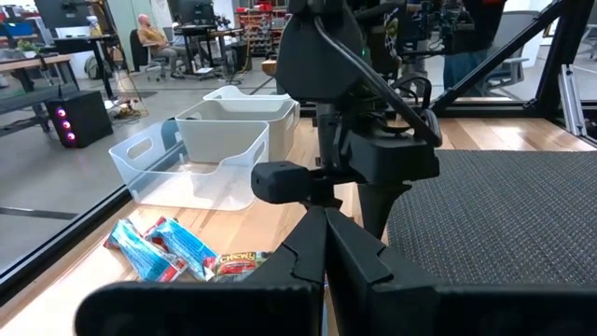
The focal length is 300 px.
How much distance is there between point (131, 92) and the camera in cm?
406.3

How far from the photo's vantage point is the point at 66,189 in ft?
7.130

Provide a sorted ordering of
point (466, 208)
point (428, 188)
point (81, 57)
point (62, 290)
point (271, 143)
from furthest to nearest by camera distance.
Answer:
point (81, 57), point (271, 143), point (428, 188), point (466, 208), point (62, 290)

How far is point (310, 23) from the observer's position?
0.205 meters

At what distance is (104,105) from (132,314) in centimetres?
362.4

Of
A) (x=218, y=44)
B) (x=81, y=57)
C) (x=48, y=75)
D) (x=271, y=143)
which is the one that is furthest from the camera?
(x=218, y=44)

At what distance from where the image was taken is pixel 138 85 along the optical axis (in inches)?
190.31

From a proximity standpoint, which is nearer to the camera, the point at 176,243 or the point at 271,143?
the point at 176,243

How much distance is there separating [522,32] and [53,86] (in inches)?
130.74

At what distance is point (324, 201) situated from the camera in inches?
10.87

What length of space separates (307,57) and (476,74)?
580mm

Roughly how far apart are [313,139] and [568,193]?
1.339 ft

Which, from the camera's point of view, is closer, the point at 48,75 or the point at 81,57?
the point at 48,75

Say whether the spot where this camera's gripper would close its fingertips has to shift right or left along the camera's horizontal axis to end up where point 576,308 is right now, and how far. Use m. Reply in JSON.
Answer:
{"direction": "right", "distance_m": 0.022}

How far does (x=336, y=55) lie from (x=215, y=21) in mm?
5132

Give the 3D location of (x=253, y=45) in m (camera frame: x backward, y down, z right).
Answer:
(-4.895, -2.042, -0.775)

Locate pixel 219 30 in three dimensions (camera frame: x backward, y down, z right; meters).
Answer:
(-4.679, -2.189, -1.266)

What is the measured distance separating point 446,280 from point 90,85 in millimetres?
4550

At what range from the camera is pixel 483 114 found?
2.185ft

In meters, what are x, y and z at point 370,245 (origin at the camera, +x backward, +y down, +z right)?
(-0.074, 0.018, 0.017)

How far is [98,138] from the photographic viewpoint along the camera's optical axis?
2.976 metres

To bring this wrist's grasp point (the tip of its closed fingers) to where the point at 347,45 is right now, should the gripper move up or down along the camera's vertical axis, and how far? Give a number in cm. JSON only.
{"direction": "up", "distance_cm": 10.6}

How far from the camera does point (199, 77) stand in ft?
16.375

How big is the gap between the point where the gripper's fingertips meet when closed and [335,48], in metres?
0.137

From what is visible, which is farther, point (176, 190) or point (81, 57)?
point (81, 57)

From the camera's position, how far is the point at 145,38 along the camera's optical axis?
4454 mm

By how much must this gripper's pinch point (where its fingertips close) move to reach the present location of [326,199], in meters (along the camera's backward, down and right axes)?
(-0.167, 0.007, 0.013)
